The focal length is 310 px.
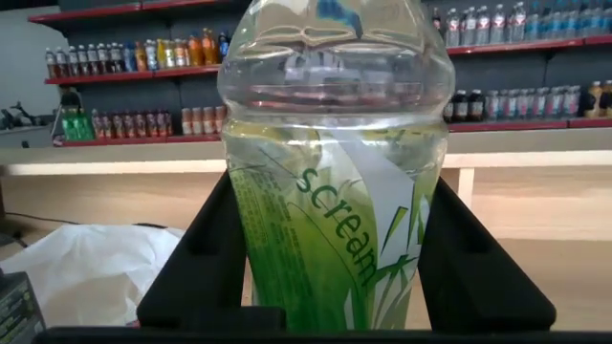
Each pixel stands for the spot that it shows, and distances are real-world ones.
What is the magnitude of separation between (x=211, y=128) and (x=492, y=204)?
1.538m

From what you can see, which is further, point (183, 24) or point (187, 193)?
point (183, 24)

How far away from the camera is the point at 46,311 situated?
1.232 feet

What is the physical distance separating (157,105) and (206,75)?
0.357 meters

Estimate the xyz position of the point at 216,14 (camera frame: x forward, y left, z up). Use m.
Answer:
(1.721, 0.490, 0.868)

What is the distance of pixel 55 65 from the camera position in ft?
5.568

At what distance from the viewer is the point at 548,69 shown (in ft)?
5.312

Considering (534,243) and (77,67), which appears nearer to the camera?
(534,243)

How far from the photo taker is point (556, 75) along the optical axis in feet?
5.318

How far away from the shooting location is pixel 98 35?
5.895 ft

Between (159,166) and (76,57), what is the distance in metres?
1.693

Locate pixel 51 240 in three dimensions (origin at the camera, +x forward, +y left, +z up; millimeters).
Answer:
(371, 302, -80)

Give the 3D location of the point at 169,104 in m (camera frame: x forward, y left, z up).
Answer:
(1.861, 0.806, 0.404)

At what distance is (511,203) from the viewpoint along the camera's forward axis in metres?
0.469

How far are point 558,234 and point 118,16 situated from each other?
208.1 cm

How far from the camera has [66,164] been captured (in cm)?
49.6

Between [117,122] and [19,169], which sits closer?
[19,169]

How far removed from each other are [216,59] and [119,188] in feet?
4.259

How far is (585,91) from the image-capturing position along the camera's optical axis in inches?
58.38

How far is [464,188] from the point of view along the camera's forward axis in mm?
389

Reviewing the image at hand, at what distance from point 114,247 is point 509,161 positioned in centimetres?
50.9

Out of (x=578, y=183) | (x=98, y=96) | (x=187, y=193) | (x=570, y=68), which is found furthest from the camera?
(x=98, y=96)

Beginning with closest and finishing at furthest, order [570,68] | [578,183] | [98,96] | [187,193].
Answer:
[578,183]
[187,193]
[570,68]
[98,96]
